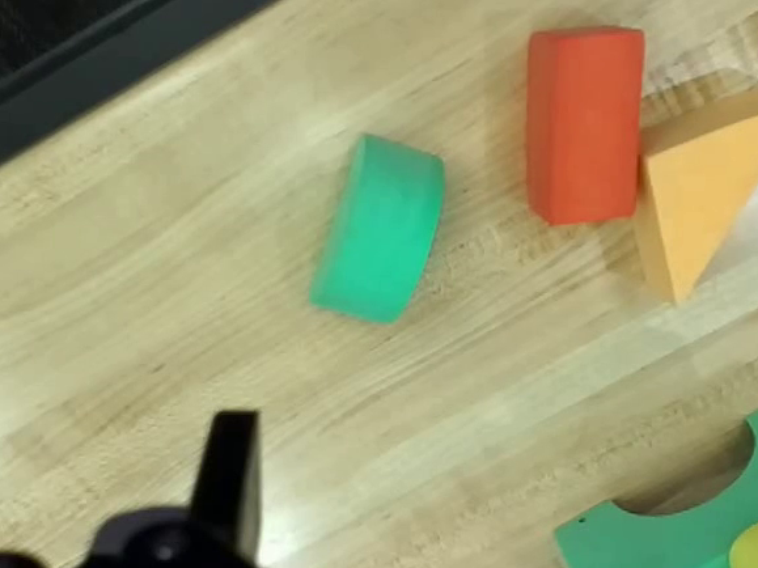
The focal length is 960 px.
Query: Give me the range from the camera to the red block located at column 584, row 59.
[A] 37.6 cm [B] 9.8 cm [C] 19.2 cm [D] 5.0 cm
Result: [A]
Query: gripper aperture needed for the red block located at column 584, row 59?
[A] 4.5 cm [B] 2.6 cm
Result: [A]
Query: Sanity check: how long is the red block located at column 584, row 59 really?
[A] 16.2 cm [B] 7.6 cm
Result: [B]
